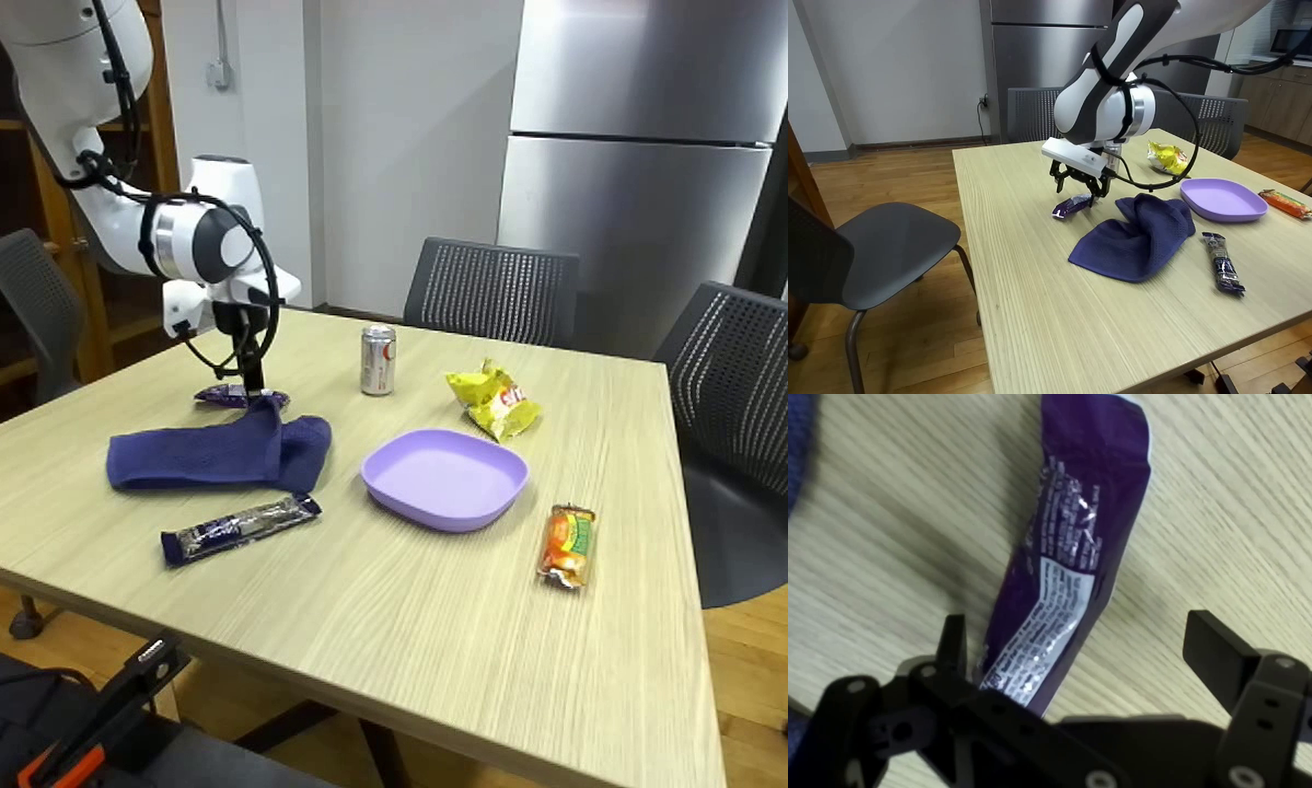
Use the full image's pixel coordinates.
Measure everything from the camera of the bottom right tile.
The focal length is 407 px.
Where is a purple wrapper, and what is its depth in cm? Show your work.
Pixel: (1068, 547)
Edge pixels: (1022, 540), (1120, 562)
Size in the image = sqrt((1120 - 1022)^2 + (562 - 540)^2) = 100 px
True size ≈ 3.5 cm
Distance = focal length * true size / size in the image = 407 * 3.5 / 100 = 14.2 cm
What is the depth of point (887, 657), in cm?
16.9
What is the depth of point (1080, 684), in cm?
19.3
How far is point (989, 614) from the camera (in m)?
0.170
